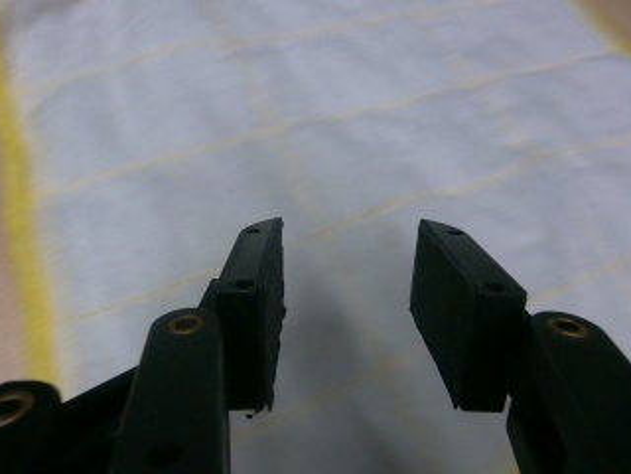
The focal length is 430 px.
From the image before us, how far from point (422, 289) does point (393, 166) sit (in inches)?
3.17

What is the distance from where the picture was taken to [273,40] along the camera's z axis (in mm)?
185

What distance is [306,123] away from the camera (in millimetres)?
167

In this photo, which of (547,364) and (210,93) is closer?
(547,364)

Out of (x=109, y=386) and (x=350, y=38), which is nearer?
(x=109, y=386)

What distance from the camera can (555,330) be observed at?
6.7 cm

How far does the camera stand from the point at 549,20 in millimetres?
218

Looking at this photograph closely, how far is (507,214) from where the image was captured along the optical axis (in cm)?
16.0

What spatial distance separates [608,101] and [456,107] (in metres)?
0.076

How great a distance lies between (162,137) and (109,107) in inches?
0.96

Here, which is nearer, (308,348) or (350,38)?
(308,348)

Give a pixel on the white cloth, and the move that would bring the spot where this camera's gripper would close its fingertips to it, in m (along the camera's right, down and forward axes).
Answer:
(334,119), offset (0.001, -0.053, 0.057)

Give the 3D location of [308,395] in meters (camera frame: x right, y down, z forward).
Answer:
(-0.002, 0.045, 0.122)

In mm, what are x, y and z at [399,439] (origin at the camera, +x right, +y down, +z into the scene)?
(23, 57, 120)

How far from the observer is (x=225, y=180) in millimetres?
150

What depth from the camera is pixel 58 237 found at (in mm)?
133

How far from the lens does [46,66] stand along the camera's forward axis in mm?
162

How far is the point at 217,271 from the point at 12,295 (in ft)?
0.195
